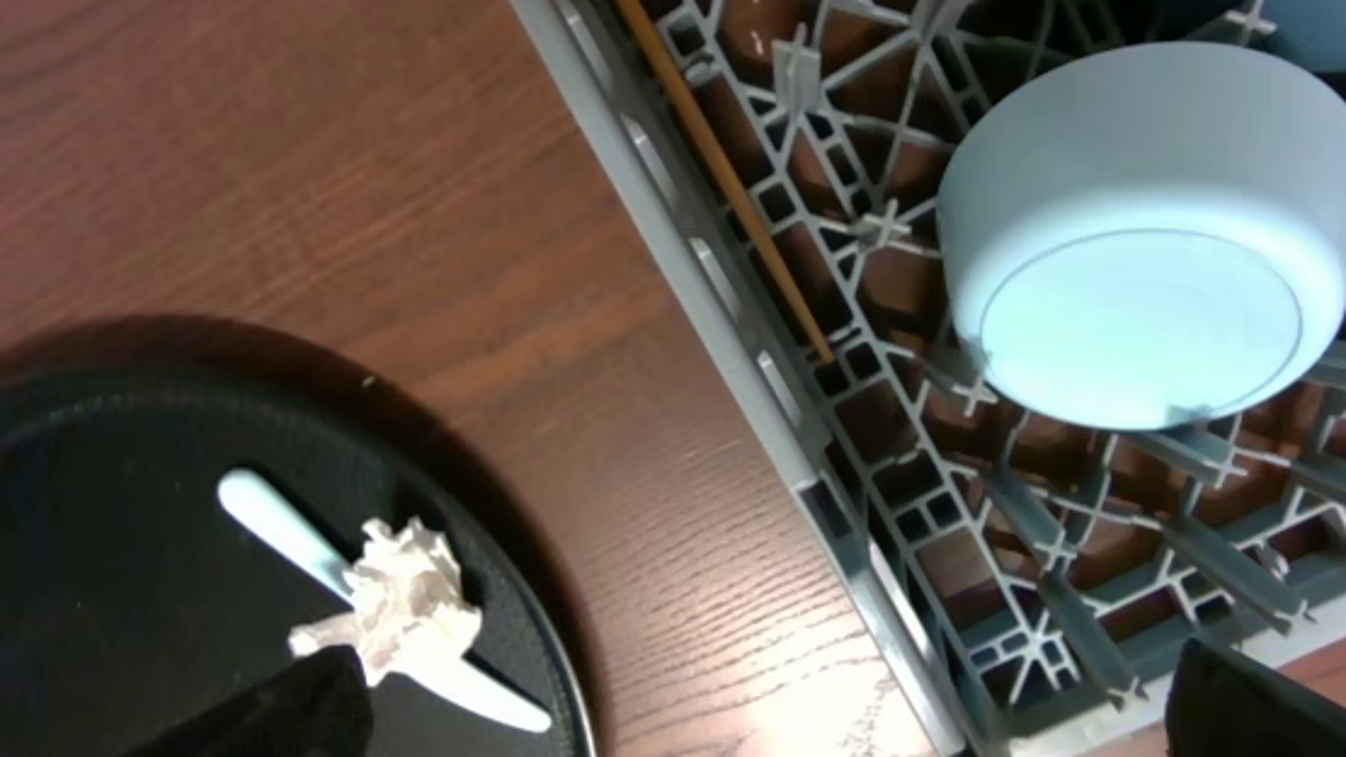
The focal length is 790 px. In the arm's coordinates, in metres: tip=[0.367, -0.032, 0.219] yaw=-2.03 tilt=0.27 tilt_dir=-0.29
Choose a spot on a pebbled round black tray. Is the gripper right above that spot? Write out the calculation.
Pebbled round black tray: at (154, 605)
Spot straight below the gripper: (793, 471)
Gap right in the picture ≈ -0.291 m
Gap up in the picture ≈ -0.089 m
Picture right, in the arm's axes = (cos(yaw), sin(yaw)) = (cos(-2.03), sin(-2.03)) = (-0.443, -0.896)
Picture up, in the arm's axes = (-sin(yaw), cos(yaw)) = (0.896, -0.443)
Move = gap right × picture right + gap up × picture up = -0.291 × (-0.443, -0.896) + (-0.089) × (0.896, -0.443) = (0.049, 0.300) m
New position = tip + move = (0.367, -0.032) + (0.049, 0.300) = (0.416, 0.268) m
Distance to move = √(0.049² + 0.300²) = 0.304 m
Lined up (within 0.02 m)? 0.304 ≥ 0.02, so no
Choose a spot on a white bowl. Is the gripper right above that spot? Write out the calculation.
White bowl: at (1155, 190)
Spot straight below the gripper: (793, 471)
Gap right in the picture ≈ 0.085 m
Gap up in the picture ≈ 0.074 m
Picture right, in the arm's axes = (cos(yaw), sin(yaw)) = (cos(-2.03), sin(-2.03)) = (-0.443, -0.896)
Picture up, in the arm's axes = (-sin(yaw), cos(yaw)) = (0.896, -0.443)
Move = gap right × picture right + gap up × picture up = 0.085 × (-0.443, -0.896) + 0.074 × (0.896, -0.443) = (0.029, -0.109) m
New position = tip + move = (0.367, -0.032) + (0.029, -0.109) = (0.396, -0.141) m
Distance to move = √(0.029² + (-0.109)²) = 0.113 m
Lined up (within 0.02 m)? 0.113 ≥ 0.02, so no
